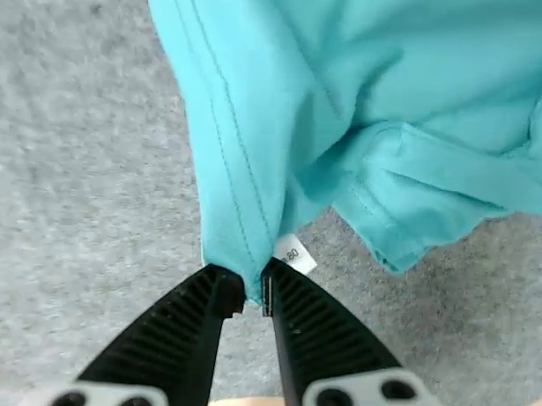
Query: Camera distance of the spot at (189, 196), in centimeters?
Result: 19.6 centimeters.
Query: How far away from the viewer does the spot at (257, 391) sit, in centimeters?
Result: 25.3 centimeters.
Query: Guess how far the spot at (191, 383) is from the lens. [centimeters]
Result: 8.2 centimeters.
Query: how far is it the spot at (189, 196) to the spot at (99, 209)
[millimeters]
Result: 46 millimeters.
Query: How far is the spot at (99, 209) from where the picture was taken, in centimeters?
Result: 19.7 centimeters.
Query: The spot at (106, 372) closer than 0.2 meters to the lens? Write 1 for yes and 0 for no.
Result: 1
